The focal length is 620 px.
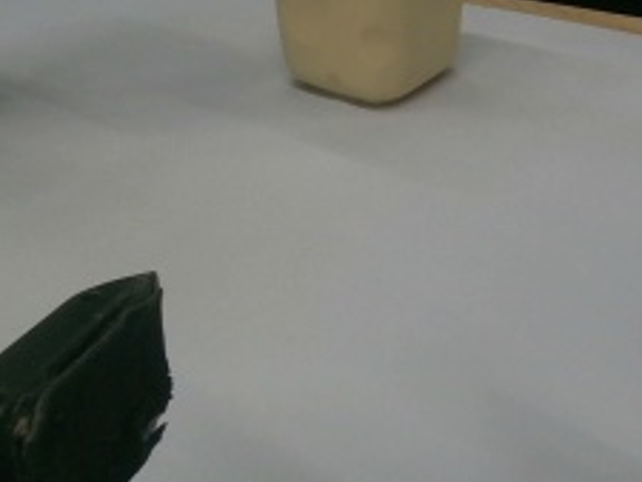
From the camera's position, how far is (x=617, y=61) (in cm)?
36.3

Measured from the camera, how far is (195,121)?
33.9cm

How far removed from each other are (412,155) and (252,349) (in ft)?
0.45

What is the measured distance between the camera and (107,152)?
0.32m

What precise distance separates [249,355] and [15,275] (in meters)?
0.11

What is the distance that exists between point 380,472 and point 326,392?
0.104 feet

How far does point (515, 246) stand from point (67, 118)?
25.5 centimetres

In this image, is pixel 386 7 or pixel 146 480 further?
pixel 386 7

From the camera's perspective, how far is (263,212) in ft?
0.87

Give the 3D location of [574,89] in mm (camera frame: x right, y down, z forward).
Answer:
(140, -83, 337)

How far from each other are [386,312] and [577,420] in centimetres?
7.0

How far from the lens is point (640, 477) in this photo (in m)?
0.15

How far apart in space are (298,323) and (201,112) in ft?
0.58

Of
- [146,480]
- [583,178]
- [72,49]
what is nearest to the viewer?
[146,480]

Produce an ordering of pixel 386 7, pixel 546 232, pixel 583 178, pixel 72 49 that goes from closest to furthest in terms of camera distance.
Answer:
pixel 546 232
pixel 583 178
pixel 386 7
pixel 72 49

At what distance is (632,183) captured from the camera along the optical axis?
0.26 m

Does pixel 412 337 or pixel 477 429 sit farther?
pixel 412 337

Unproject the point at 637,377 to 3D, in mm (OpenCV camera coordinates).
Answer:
(95, 41, 178)

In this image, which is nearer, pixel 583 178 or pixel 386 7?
pixel 583 178

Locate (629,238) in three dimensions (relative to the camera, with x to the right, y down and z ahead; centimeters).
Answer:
(11.9, -0.1, 23.1)

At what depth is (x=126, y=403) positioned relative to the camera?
0.08m

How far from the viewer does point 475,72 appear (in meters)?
0.37

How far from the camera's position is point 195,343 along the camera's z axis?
0.21 metres
